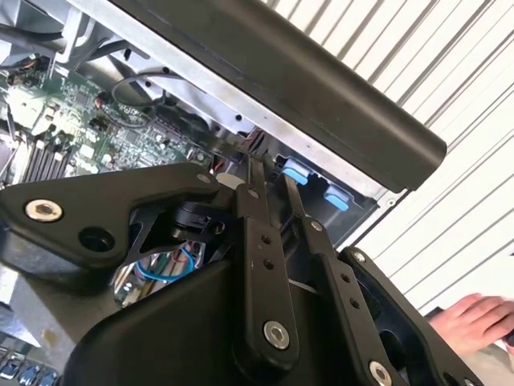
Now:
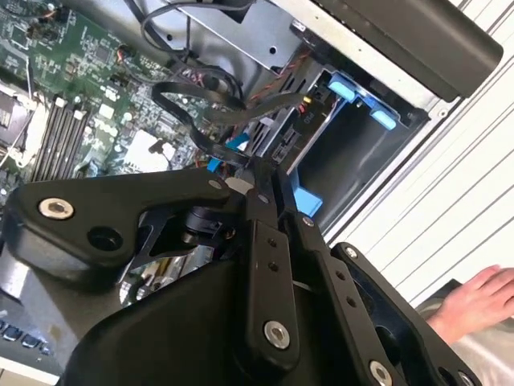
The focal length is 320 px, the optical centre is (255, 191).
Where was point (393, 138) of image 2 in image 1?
[349, 213]
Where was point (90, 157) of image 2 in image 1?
hidden
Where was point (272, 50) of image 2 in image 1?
[238, 117]
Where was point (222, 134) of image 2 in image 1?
hidden
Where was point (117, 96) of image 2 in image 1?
[97, 138]
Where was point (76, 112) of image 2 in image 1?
[56, 154]
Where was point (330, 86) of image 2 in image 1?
[284, 171]
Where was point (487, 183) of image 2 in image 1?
[461, 227]
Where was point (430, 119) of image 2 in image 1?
[379, 206]
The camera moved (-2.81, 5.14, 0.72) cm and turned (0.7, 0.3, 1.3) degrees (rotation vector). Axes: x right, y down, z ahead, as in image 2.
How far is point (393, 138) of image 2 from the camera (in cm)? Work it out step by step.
In image 1: (349, 213)
Lens distortion: small
Without the rotation = (349, 213) rotated by (-0.7, -0.3, -1.3) degrees = (348, 215)
Disparity in y = 215 - 138 = 77 px
Pixels from centre = 215 - 191 = 24 px
Depth = (focal length * move down - pixels from centre * move ahead) / disparity = (320 * 5.14 - 24 * 0.72) / 77 = (1644.8 - 17.28) / 77 = 1627.52 / 77 = 21.1 cm
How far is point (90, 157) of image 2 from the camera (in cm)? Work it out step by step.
In image 1: hidden, so can't triangulate
Estimated depth ≈ 36.6 cm
